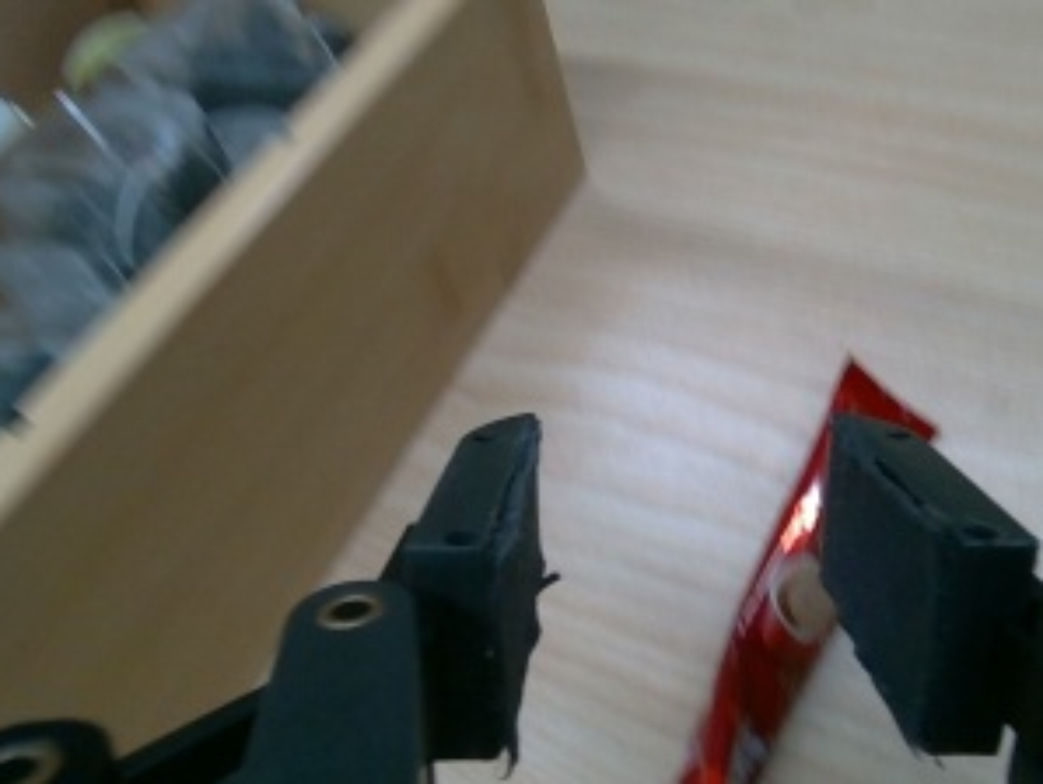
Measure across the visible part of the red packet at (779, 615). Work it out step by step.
Real size ≈ 1.7 cm
Endpoints: (744, 600), (827, 637)
Apparent size = √((827 - 744)² + (637 - 600)²) = 91 px
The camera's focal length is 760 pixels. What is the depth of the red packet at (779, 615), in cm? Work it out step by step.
Depth = focal length · real size / apparent size = 760 · 1.7 / 91 = 14.2 cm
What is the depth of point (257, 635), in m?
0.163
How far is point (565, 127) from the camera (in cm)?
22.0
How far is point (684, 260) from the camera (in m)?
0.211
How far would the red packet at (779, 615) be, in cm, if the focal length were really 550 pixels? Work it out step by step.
Depth = focal length · real size / apparent size = 550 · 1.7 / 91 = 10.3 cm
